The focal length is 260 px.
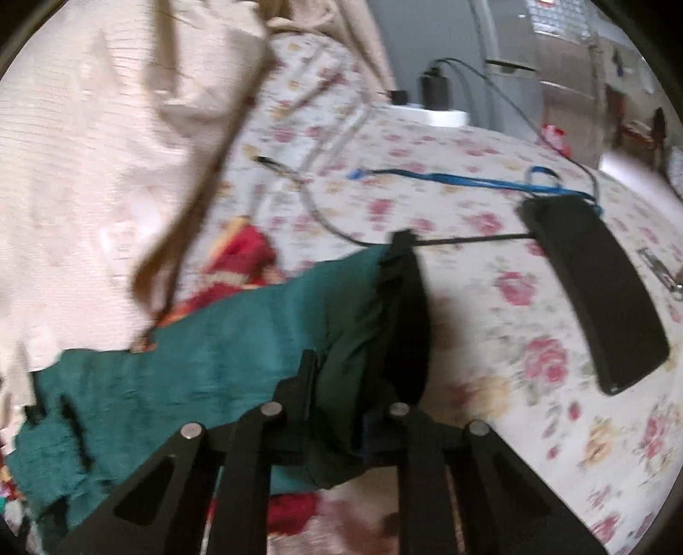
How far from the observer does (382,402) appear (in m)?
0.081

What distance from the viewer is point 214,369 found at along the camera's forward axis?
14.0 centimetres

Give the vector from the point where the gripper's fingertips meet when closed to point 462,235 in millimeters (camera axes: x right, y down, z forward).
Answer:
(105, -82, 59)

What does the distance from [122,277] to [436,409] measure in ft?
1.148

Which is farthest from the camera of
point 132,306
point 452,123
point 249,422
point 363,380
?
point 452,123

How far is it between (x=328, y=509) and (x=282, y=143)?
434 mm

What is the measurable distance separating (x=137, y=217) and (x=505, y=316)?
37.6cm

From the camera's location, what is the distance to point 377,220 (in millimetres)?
240

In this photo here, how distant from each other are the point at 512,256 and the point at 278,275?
0.666 ft

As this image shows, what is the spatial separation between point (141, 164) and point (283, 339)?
0.969 feet

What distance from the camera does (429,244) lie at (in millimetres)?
195

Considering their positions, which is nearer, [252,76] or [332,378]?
[332,378]

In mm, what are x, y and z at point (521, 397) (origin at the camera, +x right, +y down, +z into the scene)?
(102, 57, 104)

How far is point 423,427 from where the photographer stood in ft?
0.216

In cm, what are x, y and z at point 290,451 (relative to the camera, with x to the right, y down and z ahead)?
(-1.1, 4.5, 6.3)

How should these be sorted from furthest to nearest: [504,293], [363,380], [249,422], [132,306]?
1. [132,306]
2. [504,293]
3. [363,380]
4. [249,422]

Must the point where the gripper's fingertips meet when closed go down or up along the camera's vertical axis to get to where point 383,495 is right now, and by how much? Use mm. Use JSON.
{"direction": "down", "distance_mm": 75}

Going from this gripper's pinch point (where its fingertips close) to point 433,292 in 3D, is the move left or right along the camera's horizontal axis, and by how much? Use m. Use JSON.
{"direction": "right", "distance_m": 0.068}

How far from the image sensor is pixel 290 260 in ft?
0.827

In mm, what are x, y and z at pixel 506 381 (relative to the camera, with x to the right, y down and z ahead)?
(96, 49, 113)

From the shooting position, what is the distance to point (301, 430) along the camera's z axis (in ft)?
0.230

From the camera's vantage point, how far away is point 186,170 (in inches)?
11.01

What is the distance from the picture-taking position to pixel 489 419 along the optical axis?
0.106 metres

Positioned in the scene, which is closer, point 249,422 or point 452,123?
point 249,422

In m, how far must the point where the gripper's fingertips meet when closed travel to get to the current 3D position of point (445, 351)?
0.066

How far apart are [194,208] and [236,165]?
8.7cm

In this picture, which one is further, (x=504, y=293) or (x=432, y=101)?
(x=432, y=101)
